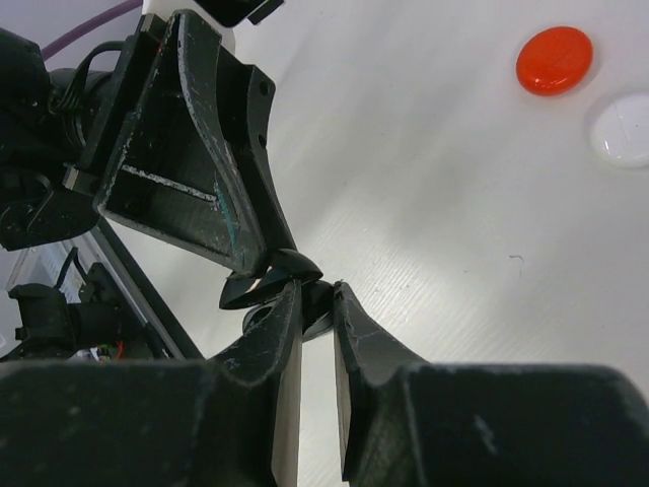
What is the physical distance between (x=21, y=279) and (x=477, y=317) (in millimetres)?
799

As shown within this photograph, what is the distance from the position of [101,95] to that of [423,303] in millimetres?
274

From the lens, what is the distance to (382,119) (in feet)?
1.22

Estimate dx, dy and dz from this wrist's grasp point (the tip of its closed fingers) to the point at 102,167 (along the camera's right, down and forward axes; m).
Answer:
(-0.099, -0.052, 0.029)

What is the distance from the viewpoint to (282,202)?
1.399 ft

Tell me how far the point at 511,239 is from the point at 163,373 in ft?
1.04

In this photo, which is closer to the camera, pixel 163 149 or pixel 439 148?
pixel 163 149

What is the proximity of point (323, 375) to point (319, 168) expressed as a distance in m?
0.21

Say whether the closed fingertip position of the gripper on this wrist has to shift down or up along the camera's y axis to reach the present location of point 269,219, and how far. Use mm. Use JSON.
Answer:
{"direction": "up", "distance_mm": 28}

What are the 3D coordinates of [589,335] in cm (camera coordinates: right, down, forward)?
(18.7, 6.4, 27.7)

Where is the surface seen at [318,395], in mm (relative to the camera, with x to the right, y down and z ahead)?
(-5, 148, 388)

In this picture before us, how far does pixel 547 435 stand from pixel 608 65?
34.4cm

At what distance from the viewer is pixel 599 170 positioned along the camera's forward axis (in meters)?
0.28

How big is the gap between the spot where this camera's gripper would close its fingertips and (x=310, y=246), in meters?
0.26

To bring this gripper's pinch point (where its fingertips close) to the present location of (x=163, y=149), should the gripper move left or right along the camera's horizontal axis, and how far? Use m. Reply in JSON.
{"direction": "left", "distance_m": 0.071}

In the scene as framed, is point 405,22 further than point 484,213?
Yes

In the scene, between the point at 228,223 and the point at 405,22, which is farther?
the point at 405,22

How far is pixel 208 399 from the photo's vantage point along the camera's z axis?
34mm

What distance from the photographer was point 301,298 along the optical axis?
0.438 feet

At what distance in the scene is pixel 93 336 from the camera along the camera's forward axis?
0.50 m

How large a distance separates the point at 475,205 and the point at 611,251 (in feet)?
0.33

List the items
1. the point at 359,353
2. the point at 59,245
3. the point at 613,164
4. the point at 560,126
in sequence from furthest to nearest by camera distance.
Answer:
the point at 59,245, the point at 560,126, the point at 613,164, the point at 359,353

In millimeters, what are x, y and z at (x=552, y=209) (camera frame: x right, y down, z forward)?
(171, -26, 294)

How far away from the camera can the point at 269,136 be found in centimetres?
44.3

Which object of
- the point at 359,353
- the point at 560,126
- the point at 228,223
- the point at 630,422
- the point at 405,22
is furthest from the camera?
the point at 405,22

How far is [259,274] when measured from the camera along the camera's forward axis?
153 millimetres

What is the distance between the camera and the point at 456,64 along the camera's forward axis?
338mm
